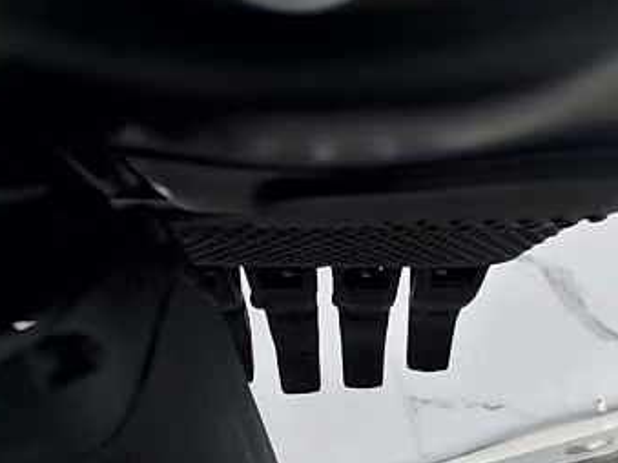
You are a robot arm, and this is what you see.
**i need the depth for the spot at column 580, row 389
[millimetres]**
431 mm.

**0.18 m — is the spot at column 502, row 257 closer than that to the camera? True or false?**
True.

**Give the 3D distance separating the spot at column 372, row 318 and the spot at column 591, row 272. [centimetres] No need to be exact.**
35 cm.

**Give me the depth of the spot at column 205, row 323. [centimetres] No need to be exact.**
6 cm.

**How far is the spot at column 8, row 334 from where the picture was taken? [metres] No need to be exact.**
0.05 m.

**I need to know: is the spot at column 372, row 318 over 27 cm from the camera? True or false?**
False.

